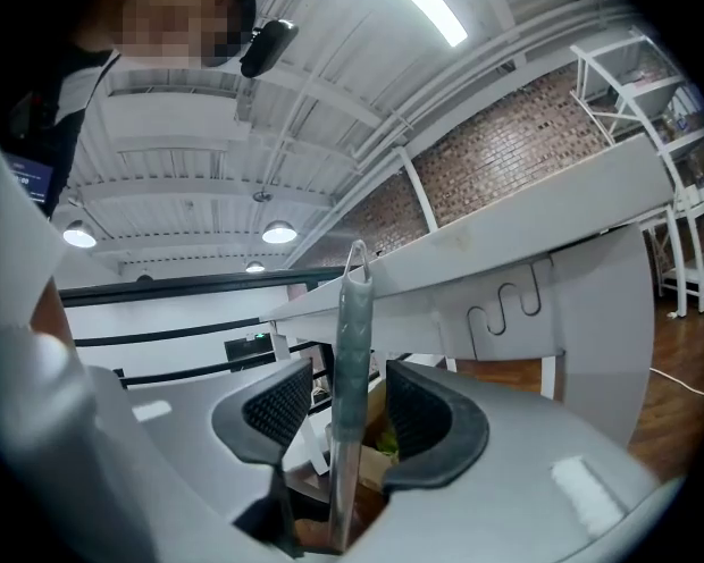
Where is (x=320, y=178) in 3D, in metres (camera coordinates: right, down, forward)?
(-0.528, -1.747, 2.648)

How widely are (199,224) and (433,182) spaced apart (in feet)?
13.696

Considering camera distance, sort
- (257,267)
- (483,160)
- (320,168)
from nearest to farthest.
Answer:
(483,160) → (320,168) → (257,267)

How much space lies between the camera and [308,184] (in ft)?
8.845

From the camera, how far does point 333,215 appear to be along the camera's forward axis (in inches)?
123.57

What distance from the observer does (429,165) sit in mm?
1688

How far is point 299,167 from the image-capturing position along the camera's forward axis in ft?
7.467

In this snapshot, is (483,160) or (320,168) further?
(320,168)

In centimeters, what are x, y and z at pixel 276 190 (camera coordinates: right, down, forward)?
(-122.7, -149.0, 248.0)

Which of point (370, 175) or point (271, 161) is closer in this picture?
point (271, 161)

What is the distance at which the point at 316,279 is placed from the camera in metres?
0.926

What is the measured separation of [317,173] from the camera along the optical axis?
249.0 cm

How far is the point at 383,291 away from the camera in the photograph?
0.114 metres

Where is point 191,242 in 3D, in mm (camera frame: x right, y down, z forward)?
(-3524, -858, 2913)

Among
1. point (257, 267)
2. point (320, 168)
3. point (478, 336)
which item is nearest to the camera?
point (478, 336)

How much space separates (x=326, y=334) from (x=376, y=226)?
240.9 cm

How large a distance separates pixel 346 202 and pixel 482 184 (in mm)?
2047

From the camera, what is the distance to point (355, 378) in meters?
0.088

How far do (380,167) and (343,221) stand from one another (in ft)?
3.925

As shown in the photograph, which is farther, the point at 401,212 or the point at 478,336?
the point at 401,212

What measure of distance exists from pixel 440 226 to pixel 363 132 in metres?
1.604

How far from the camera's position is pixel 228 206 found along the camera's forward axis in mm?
2596

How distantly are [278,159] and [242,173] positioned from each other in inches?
23.25
